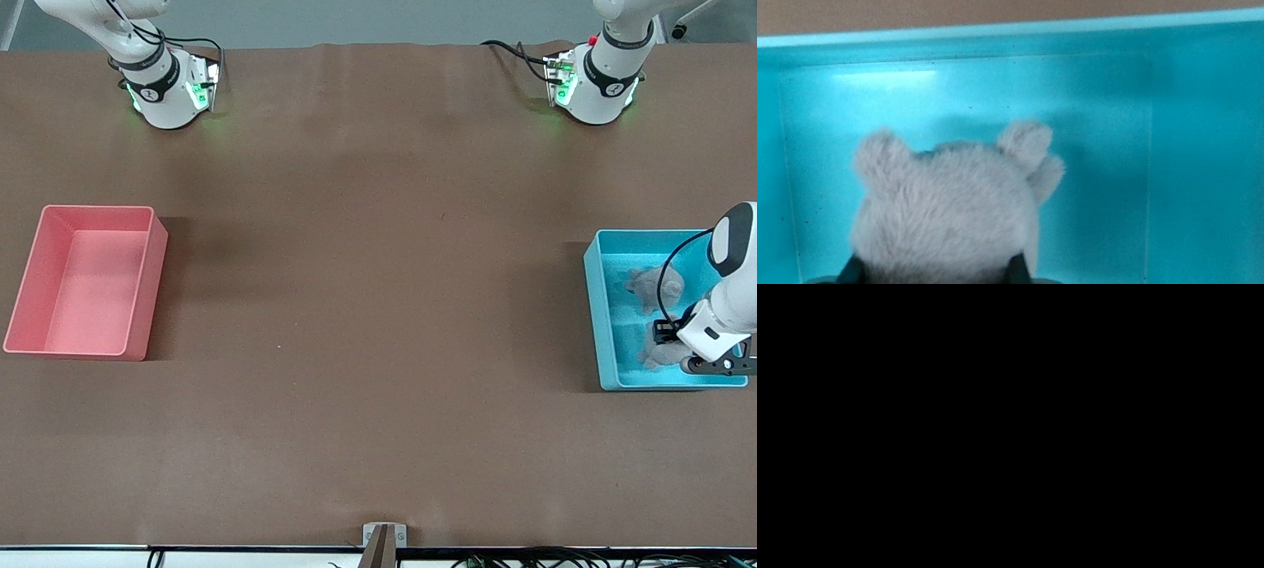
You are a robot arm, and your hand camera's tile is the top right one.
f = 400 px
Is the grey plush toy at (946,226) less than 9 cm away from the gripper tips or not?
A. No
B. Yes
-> B
